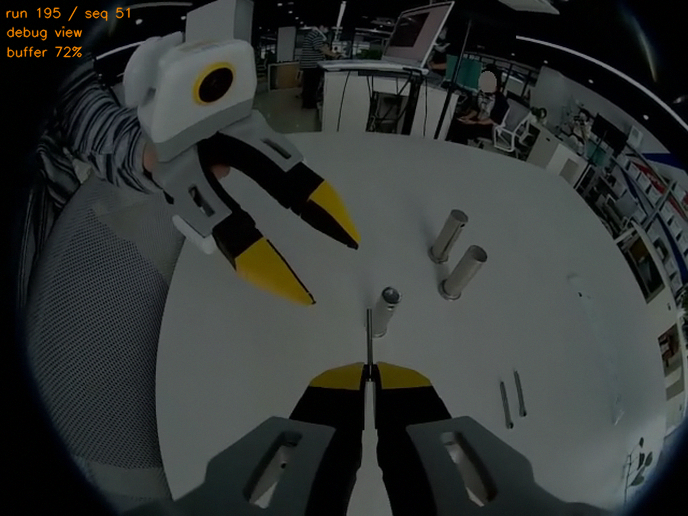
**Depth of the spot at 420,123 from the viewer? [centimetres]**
~168.2 cm

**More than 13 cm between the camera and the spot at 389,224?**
yes

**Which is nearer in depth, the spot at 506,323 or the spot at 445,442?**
the spot at 445,442

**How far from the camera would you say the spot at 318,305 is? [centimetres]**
~20.2 cm

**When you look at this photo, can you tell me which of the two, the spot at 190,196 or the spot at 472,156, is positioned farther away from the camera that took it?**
the spot at 472,156

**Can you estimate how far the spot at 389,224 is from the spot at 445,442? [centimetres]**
~25.0 cm

